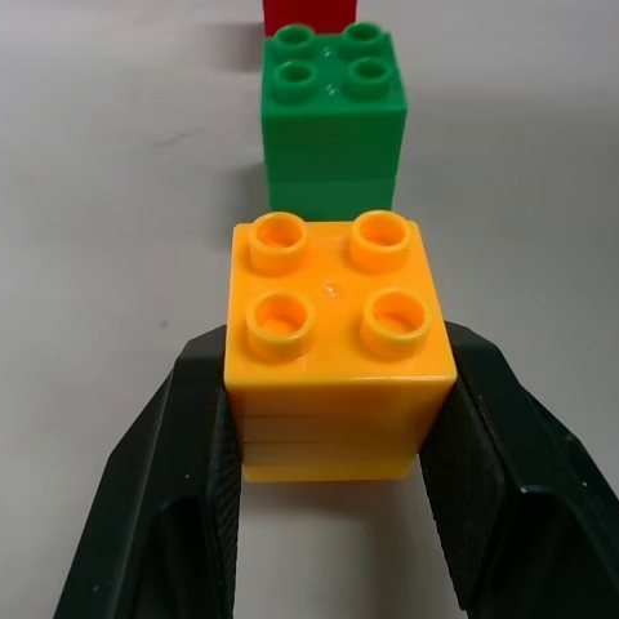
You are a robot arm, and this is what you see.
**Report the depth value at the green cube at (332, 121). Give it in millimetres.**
It's 114 mm away.

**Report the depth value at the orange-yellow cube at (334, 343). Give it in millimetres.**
It's 73 mm away.

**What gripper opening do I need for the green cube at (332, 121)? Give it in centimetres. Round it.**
My estimate is 3 cm.

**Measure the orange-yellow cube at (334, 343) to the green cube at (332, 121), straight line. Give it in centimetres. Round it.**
Around 6 cm, point to point.

